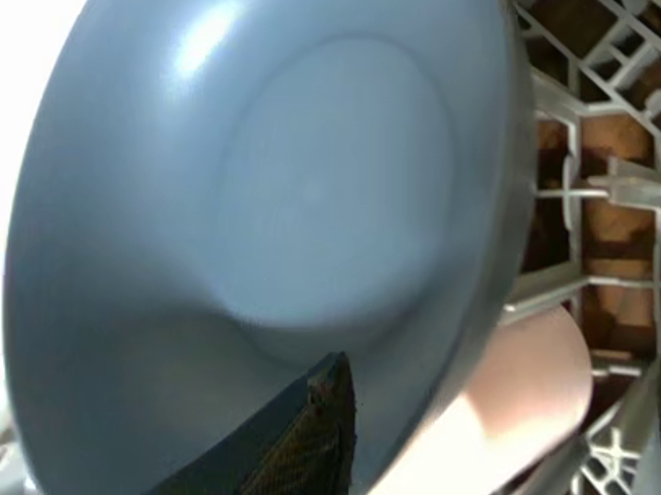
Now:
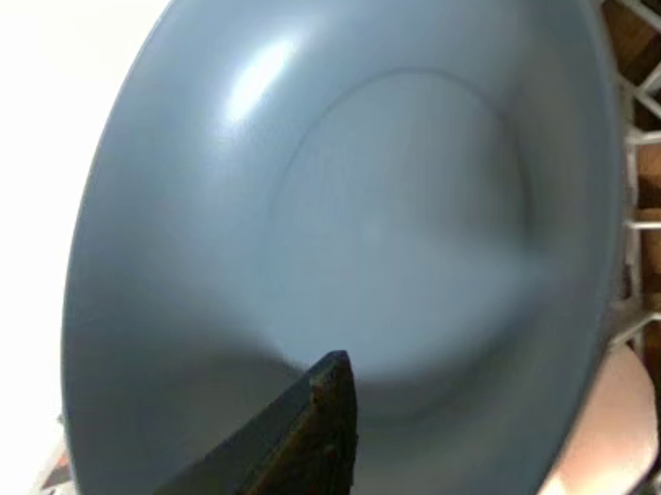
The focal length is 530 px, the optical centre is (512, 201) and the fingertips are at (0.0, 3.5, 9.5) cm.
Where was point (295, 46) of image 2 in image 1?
[240, 9]
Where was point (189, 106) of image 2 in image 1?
[134, 66]
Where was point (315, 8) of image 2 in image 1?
out of view
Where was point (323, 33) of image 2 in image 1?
out of view
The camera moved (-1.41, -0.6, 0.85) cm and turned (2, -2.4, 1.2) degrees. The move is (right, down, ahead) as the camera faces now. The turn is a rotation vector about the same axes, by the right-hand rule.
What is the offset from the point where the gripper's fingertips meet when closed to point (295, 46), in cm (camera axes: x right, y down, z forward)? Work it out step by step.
Match in image 1: (240, 9)
Lens distortion: small, but there's too little parallax to triangulate reliably
Depth by eye ≈ 21.5 cm
Right of the camera = (x - centre x) × depth / focal length = (295 - 512) × 21.5 / 530 = -8.8 cm
Down from the camera = (y - centre y) × depth / focal length = (46 - 201) × 21.5 / 530 = -6.3 cm
Offset = (right, down, depth) - fingertips = (-8.8, -6.3, 21.5) - (0.0, 3.5, 9.5) = (-8.8, -9.8, 12.0) cm
If I closed now, would that point be between the fingertips? no
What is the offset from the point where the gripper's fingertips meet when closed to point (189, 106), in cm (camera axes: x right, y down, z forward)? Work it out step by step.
Match in image 1: (134, 66)
Lens distortion: small, but there's too little parallax to triangulate reliably
Depth by eye ≈ 21.6 cm
Right of the camera = (x - centre x) × depth / focal length = (189 - 512) × 21.6 / 530 = -13.2 cm
Down from the camera = (y - centre y) × depth / focal length = (106 - 201) × 21.6 / 530 = -3.9 cm
Offset = (right, down, depth) - fingertips = (-13.2, -3.9, 21.6) - (0.0, 3.5, 9.5) = (-13.2, -7.4, 12.1) cm
If I closed now, would that point be between the fingertips? no
